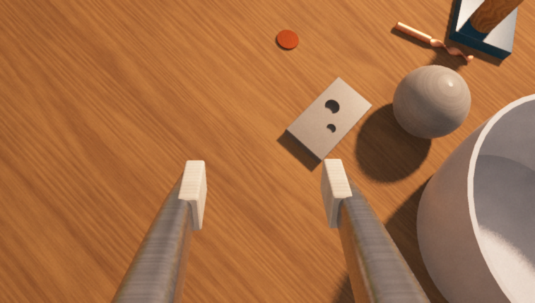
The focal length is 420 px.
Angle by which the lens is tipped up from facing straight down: 22°
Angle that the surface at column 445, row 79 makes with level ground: 10°
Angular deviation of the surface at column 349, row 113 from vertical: 90°
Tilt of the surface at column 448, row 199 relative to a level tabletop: 85°
